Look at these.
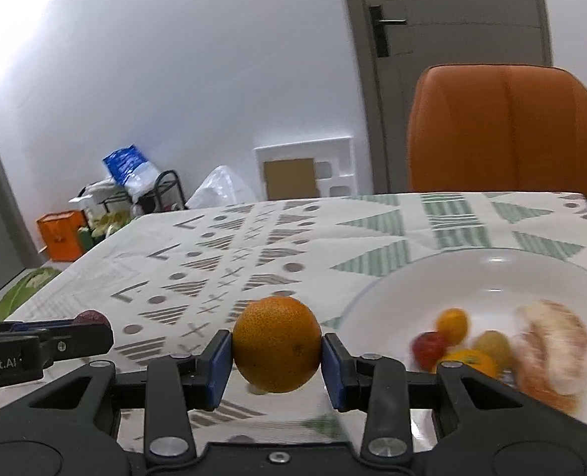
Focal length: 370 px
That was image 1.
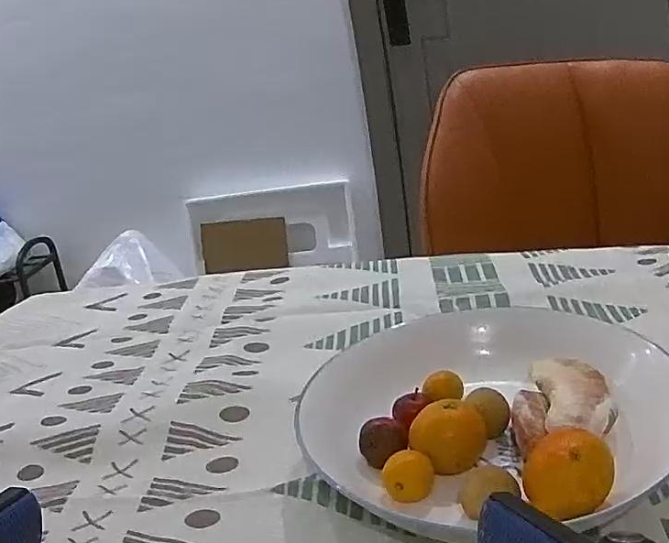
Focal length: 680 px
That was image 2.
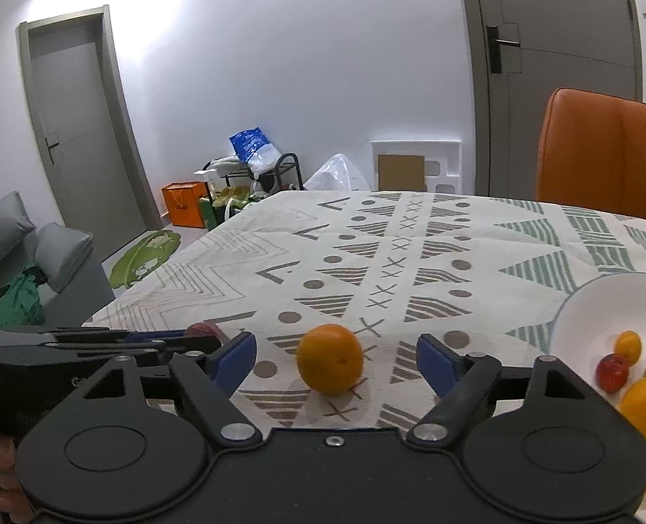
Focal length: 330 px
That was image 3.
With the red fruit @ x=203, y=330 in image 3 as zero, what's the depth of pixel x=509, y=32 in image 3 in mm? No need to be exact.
~794 mm
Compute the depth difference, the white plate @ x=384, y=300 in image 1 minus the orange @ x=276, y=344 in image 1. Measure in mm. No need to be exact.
~117 mm
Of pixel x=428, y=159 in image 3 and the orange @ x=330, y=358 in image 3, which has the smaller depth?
the orange @ x=330, y=358 in image 3
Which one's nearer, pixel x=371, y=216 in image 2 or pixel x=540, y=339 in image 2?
pixel x=540, y=339 in image 2
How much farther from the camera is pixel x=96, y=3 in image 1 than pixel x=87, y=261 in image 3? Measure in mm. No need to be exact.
294 mm
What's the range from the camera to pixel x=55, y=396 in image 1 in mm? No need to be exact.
~68 mm
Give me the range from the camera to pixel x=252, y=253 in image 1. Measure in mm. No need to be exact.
~389 mm
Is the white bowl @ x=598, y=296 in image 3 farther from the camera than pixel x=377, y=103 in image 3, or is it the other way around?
pixel x=377, y=103 in image 3
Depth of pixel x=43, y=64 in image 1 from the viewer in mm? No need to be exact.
~1751 mm
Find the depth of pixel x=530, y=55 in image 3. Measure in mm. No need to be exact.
~1014 mm
